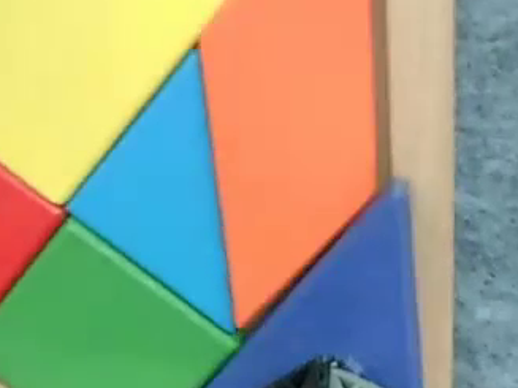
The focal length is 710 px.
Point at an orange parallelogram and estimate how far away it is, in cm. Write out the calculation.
Pixel: (295, 105)
Edges: (208, 114), (378, 109)
Span in pixels = √((378 − 208)² + (114 − 109)²) = 170 px
Real span ≈ 2.6 cm
Distance from the camera = focal length × real span ÷ span in pixels = 710 × 2.6 ÷ 170 = 10.9 cm
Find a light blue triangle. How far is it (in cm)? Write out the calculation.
Pixel: (159, 208)
Edges: (70, 210), (216, 191)
Span in pixels = √((216 − 70)² + (210 − 191)²) = 147 px
Real span ≈ 2.3 cm
Distance from the camera = focal length × real span ÷ span in pixels = 710 × 2.3 ÷ 147 = 11.1 cm
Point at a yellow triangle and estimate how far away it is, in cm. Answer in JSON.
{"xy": [65, 8], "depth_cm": 10.2}
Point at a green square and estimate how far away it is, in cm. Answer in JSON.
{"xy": [99, 339], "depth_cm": 12.4}
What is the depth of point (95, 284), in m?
0.120
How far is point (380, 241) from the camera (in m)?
0.116
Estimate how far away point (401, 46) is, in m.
0.105
